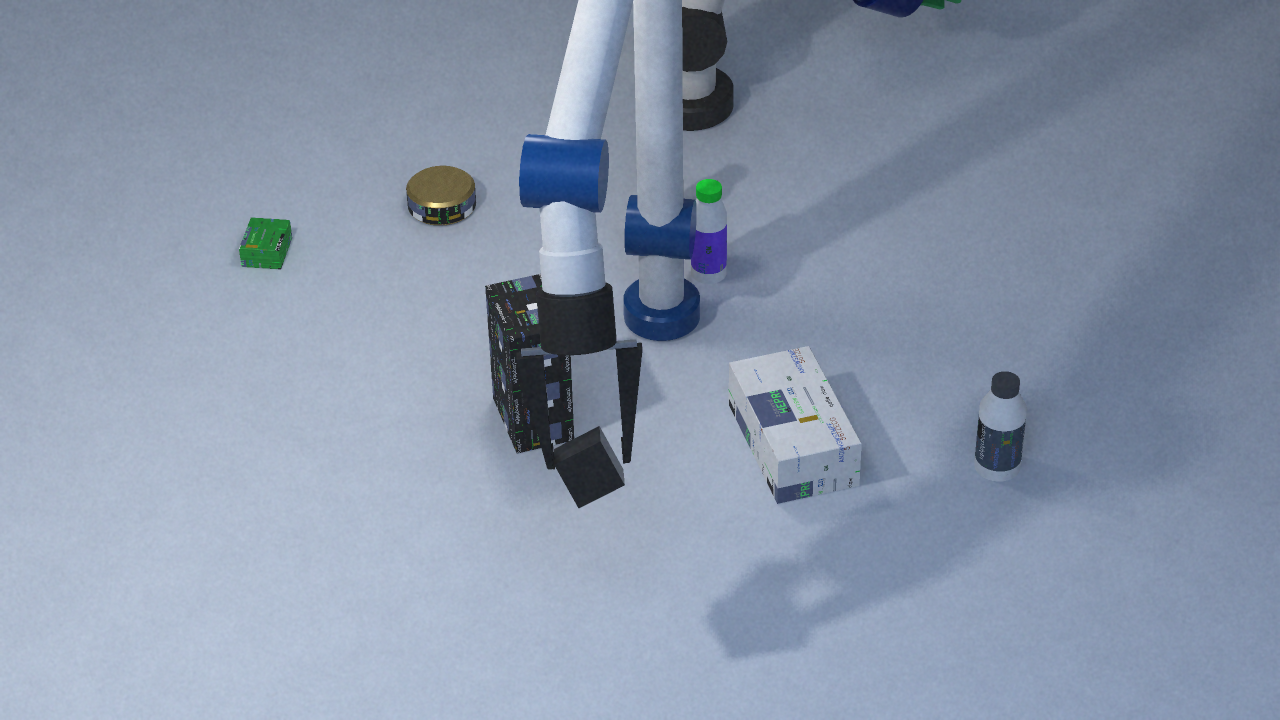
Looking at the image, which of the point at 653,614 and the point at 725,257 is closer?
the point at 653,614

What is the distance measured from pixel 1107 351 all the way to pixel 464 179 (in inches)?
32.07

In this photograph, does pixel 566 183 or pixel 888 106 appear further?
pixel 888 106

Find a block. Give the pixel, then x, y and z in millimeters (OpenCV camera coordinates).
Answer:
(589, 467), at (-49, 103, 2489)

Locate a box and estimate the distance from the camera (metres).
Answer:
(794, 424), 2.809 metres

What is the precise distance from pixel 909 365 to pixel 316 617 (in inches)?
29.67

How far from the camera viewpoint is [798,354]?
289.8 centimetres

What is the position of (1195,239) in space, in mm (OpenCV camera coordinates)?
(675, -146, 3146)

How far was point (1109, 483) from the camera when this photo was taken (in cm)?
282.4

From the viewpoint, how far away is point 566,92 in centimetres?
244.5

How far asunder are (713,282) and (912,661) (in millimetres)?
641

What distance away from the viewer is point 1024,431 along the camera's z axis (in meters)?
2.808

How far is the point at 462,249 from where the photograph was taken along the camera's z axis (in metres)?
3.154

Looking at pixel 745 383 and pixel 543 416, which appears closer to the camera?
pixel 543 416

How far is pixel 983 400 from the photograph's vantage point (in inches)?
109.84

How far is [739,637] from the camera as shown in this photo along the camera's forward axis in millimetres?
2660

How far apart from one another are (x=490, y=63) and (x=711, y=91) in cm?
32.0

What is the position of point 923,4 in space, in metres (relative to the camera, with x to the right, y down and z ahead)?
(0.360, -0.451, 3.286)

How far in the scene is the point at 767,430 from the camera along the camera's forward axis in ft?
9.196
